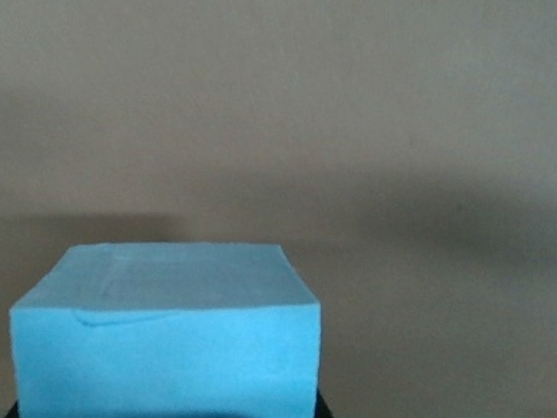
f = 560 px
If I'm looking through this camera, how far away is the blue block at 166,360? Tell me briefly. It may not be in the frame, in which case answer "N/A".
The blue block at 166,360 sits 11.0 cm from the camera.
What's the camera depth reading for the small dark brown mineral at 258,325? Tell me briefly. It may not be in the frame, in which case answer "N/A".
N/A
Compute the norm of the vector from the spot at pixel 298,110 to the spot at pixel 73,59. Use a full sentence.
As the crow flies, the spot at pixel 298,110 to the spot at pixel 73,59 is 8.4 cm.
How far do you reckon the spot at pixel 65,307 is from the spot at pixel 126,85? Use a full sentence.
Measured in 3D, the distance from the spot at pixel 65,307 to the spot at pixel 126,85 is 10.8 cm.
